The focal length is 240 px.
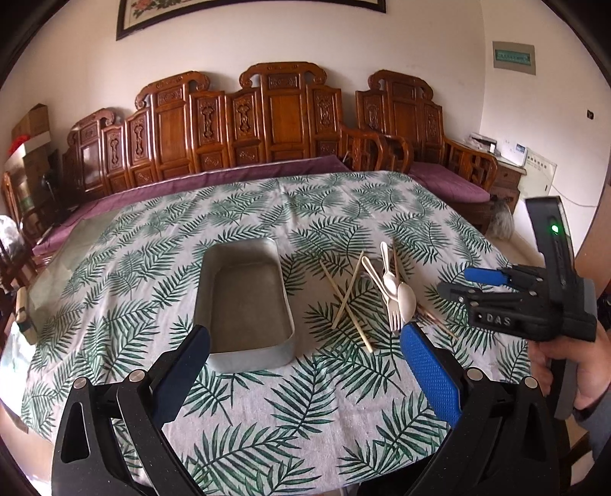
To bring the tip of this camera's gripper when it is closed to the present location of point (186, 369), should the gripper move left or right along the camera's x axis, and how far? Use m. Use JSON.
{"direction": "left", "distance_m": 0.052}

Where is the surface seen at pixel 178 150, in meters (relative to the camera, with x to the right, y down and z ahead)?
(-0.776, -0.670, 1.175)

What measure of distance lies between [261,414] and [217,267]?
0.262m

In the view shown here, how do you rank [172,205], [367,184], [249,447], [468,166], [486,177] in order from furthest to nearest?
[468,166] → [486,177] → [367,184] → [172,205] → [249,447]

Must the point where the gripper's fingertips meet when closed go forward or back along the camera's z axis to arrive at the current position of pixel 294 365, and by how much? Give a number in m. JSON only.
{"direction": "forward", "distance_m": 0.143}

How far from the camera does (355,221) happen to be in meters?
0.538

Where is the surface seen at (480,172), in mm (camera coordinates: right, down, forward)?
(1102, -551, 1099)

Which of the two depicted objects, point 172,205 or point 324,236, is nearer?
point 324,236

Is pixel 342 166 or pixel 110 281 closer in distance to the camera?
pixel 110 281

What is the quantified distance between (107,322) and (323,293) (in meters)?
0.393

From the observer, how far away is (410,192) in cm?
69.5

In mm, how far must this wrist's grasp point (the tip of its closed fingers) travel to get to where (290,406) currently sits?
166

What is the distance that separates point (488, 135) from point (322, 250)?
2.125 m

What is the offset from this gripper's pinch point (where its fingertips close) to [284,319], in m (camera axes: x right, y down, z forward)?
(-0.030, 0.051, 0.198)

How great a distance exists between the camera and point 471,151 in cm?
111.0

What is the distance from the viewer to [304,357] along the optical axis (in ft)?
0.927

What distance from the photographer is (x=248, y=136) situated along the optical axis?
1.224 metres

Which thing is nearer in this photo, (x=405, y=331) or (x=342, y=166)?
(x=405, y=331)

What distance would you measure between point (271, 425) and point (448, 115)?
82.42 inches

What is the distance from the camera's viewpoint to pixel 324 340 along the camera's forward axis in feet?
0.989

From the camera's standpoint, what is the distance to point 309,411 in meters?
0.226

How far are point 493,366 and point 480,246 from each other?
34.0cm

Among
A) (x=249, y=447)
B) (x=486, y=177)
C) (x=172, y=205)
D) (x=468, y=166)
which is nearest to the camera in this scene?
(x=249, y=447)

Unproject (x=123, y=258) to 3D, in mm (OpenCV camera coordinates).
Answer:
(-435, -2, 438)

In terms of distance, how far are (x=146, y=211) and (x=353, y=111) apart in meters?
1.333

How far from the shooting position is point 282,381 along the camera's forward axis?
25.6cm

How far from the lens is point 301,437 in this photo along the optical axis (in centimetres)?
20.1
